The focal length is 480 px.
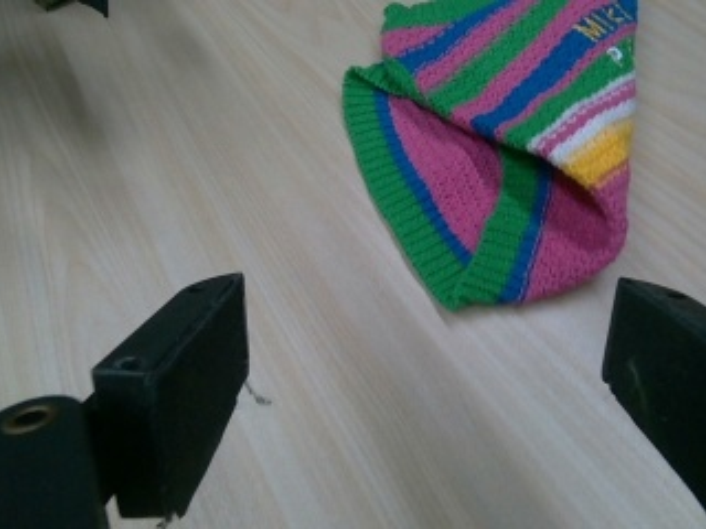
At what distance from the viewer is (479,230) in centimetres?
20.7

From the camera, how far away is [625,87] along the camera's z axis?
0.20 metres

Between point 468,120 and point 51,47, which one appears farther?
point 51,47

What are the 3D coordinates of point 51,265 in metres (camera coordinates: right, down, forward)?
(-0.145, 0.001, 0.239)

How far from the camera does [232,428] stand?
0.19 m

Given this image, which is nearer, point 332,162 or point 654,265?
point 654,265

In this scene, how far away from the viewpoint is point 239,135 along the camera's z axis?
258mm

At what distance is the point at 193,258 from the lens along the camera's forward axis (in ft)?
0.74

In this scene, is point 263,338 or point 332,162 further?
point 332,162

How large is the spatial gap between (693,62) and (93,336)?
31.7cm

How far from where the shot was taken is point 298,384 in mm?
191

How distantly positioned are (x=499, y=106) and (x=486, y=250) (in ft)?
0.23

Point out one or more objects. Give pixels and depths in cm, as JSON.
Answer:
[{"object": "garment", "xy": [512, 166], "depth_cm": 21.6}]

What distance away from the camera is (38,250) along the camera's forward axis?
9.61 inches

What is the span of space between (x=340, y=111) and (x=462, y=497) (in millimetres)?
191

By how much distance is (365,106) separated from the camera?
0.813 ft

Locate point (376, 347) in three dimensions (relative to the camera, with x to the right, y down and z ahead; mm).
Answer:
(10, 33, 193)

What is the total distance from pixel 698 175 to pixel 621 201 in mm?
61
